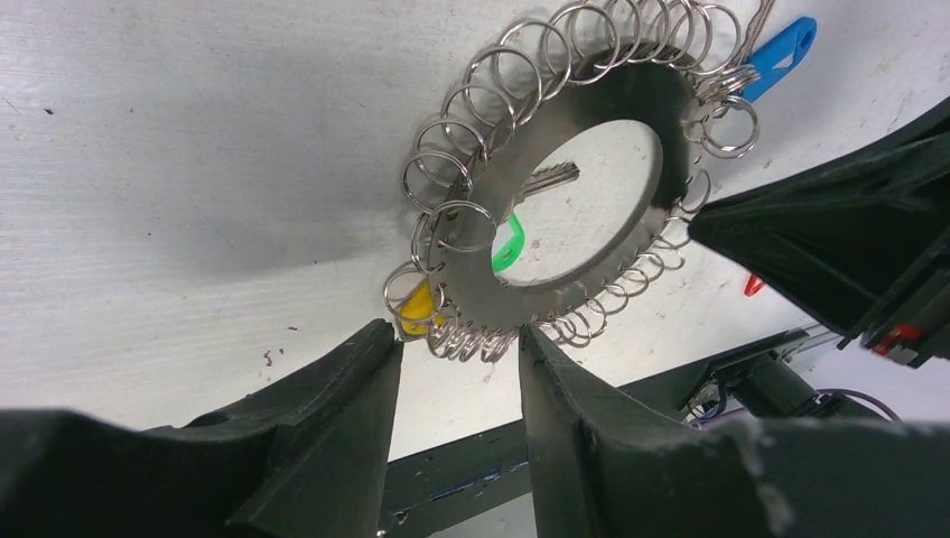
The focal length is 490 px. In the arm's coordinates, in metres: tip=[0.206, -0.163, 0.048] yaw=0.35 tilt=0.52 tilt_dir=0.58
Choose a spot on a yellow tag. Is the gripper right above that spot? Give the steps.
Yellow tag: pixel (418, 308)
Spot straight below the gripper: (402, 249)
Error right in the picture ≈ 0.002 m
Error up in the picture ≈ -0.032 m
Picture right, in the arm's axes = (cos(yaw), sin(yaw)) = (cos(0.35), sin(0.35)) = (0.939, 0.343)
Picture up, in the arm's axes = (-sin(yaw), cos(yaw)) = (-0.343, 0.939)
Move = error right × picture right + error up × picture up = 0.002 × (0.939, 0.343) + (-0.032) × (-0.343, 0.939) = (0.013, -0.029) m
Target = tip + move = (0.206, -0.163) + (0.013, -0.029) = (0.219, -0.192) m
Length of the move = √(0.013² + (-0.029)²) = 0.032 m
Lined up (within 0.02 m)? 0.032 ≥ 0.02, so no
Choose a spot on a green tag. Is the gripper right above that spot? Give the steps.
Green tag: pixel (508, 244)
Spot straight below the gripper: (402, 249)
Error right in the picture ≈ 0.045 m
Error up in the picture ≈ -0.016 m
Picture right, in the arm's axes = (cos(yaw), sin(yaw)) = (cos(0.35), sin(0.35)) = (0.939, 0.343)
Picture up, in the arm's axes = (-sin(yaw), cos(yaw)) = (-0.343, 0.939)
Move = error right × picture right + error up × picture up = 0.045 × (0.939, 0.343) + (-0.016) × (-0.343, 0.939) = (0.048, 0.000) m
Target = tip + move = (0.206, -0.163) + (0.048, 0.000) = (0.254, -0.163) m
Length of the move = √(0.048² + 0.000²) = 0.048 m
Lined up (within 0.02 m)? 0.048 ≥ 0.02, so no
